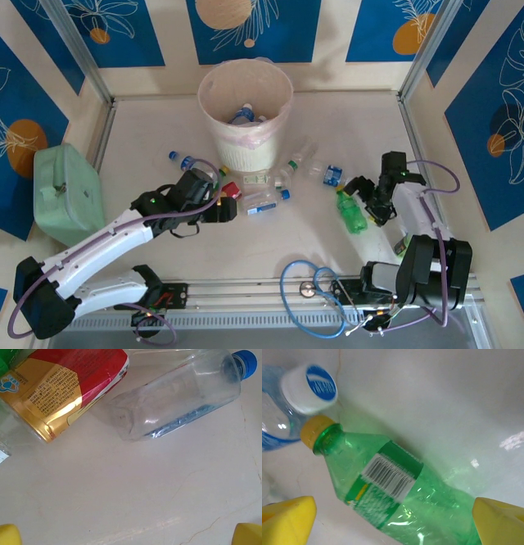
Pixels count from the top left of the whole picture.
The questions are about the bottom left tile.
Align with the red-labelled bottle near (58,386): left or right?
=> left
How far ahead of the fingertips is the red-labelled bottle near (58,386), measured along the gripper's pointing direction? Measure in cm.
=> approx. 9.2 centimetres
